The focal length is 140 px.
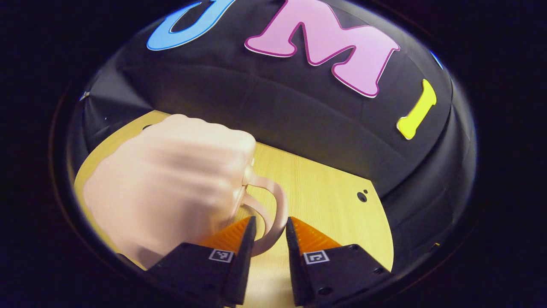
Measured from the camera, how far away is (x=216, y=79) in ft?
0.89

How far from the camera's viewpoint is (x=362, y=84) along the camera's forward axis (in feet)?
0.74

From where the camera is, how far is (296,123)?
362 mm

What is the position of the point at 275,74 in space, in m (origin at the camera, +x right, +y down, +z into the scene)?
(0.005, -0.208, 0.251)

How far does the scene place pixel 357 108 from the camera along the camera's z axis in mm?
284

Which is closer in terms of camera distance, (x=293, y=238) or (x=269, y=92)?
(x=293, y=238)

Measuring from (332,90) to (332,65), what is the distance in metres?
0.07

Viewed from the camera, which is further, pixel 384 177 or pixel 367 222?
pixel 384 177

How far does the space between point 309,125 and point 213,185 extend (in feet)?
1.01

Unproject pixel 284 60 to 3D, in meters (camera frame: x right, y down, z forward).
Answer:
(0.024, -0.231, 0.221)

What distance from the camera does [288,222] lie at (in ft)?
0.42

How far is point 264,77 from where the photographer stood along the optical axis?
260mm

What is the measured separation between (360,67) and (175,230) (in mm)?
452

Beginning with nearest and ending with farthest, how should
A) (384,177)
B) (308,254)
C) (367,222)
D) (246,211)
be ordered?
(308,254)
(246,211)
(367,222)
(384,177)

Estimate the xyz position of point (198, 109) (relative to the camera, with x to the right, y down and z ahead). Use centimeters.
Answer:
(-23.2, -17.0, 35.8)

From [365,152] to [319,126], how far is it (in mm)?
207

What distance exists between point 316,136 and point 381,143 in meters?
0.23

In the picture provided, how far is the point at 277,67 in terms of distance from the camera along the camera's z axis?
0.24 metres

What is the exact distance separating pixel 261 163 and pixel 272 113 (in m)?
0.18

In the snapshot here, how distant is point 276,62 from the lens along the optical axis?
0.23m

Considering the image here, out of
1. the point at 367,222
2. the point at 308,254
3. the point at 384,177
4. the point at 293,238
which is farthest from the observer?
the point at 384,177

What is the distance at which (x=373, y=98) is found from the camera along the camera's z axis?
0.25 m
